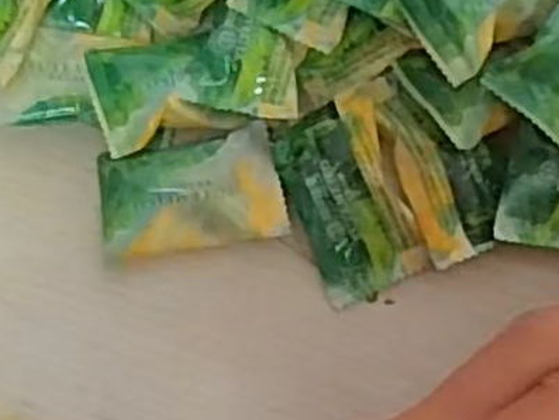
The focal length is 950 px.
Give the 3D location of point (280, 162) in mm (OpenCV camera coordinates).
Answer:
(0, -16, 334)

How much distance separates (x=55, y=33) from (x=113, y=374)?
12.4cm

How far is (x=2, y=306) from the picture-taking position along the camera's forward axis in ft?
1.097

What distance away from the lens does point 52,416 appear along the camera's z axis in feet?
1.076

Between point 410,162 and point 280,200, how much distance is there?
0.151 feet

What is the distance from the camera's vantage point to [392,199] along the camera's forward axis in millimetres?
330

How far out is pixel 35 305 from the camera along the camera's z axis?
0.335m

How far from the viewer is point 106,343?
0.332 metres

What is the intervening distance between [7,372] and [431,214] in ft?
0.516

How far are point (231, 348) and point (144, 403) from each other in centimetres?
3.6

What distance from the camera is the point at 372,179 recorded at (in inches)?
12.84

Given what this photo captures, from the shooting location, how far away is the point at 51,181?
0.345 metres

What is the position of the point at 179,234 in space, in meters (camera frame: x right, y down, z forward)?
(-0.035, 0.009, 0.329)

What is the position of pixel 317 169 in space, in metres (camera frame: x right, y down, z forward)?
(0.013, -0.014, 0.328)

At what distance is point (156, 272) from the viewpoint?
0.335 metres

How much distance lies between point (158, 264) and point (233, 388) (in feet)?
0.165

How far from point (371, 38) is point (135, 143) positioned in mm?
91

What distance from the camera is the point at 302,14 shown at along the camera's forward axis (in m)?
0.330
